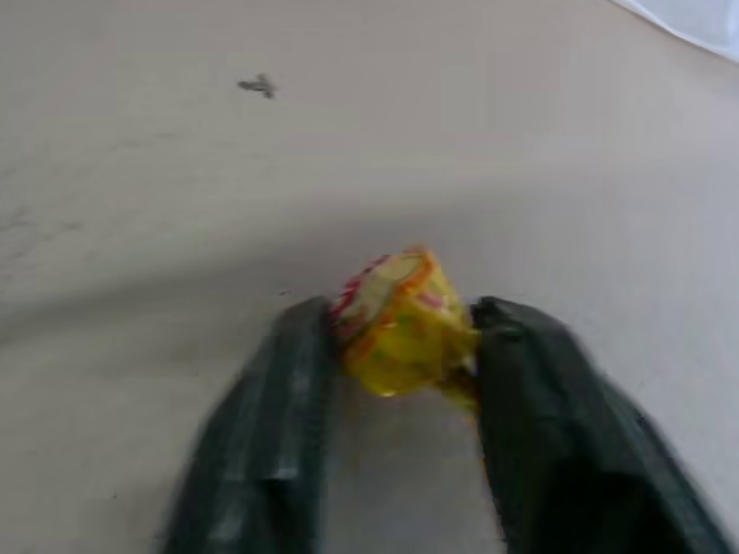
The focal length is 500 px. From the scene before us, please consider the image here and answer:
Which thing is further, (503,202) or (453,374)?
(503,202)

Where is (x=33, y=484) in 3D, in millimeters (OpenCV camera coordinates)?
(-50, 31, 73)

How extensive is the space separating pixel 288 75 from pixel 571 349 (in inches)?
3.74

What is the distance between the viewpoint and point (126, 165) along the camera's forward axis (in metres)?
0.103

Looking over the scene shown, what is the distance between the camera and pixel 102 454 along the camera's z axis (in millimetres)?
77

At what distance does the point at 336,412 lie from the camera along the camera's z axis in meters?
0.090

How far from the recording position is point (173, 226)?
3.93 inches

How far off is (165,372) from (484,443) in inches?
2.22

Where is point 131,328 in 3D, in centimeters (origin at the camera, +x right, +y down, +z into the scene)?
(-4.3, 0.9, 8.8)

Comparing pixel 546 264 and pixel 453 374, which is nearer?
pixel 453 374

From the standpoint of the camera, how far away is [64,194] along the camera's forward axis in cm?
9.6

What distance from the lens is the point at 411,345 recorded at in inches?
3.48

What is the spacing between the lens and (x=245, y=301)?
9.7cm

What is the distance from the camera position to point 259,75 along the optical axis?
12.4 centimetres

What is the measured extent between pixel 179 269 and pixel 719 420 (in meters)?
0.125

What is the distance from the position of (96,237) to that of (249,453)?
5.8cm

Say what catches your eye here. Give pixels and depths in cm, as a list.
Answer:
- small yellow wrapped candy [398,323]: 8.8 cm

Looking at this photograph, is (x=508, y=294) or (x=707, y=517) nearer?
(x=707, y=517)
